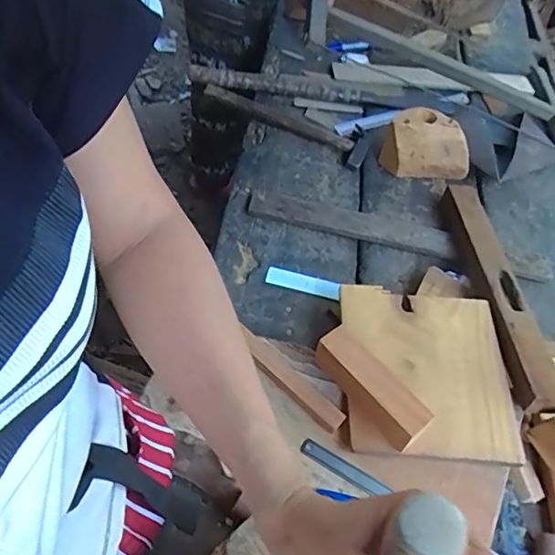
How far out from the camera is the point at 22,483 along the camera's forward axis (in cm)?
23.5

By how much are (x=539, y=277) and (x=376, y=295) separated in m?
0.304

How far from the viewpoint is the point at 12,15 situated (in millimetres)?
189

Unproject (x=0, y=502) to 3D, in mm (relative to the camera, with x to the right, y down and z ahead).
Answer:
(-112, 91, 222)

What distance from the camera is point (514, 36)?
1251 mm

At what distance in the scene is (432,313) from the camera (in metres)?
0.756

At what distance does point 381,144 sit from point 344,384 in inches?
19.67

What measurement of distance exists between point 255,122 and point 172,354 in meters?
0.769

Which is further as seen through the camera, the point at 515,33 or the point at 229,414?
the point at 515,33

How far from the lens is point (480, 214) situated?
2.934 feet

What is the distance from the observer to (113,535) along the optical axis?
386mm

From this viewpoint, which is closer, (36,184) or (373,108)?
(36,184)

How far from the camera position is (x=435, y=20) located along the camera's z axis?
3.735 ft

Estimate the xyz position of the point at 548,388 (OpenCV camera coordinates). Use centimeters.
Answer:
(33.9, 13.9, 68.9)

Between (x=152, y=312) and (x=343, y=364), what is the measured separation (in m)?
0.353

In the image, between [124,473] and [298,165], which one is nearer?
[124,473]

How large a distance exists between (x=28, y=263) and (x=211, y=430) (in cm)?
17.5

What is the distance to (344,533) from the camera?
0.260m

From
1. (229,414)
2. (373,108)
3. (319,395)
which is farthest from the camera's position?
(373,108)

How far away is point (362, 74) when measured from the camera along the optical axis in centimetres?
114.7

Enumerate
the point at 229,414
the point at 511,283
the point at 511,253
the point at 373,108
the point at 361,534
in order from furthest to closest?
the point at 373,108, the point at 511,253, the point at 511,283, the point at 229,414, the point at 361,534

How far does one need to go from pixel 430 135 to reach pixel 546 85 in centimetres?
42.3

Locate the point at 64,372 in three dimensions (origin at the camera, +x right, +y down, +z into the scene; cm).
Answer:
(-8.6, 3.9, 22.3)
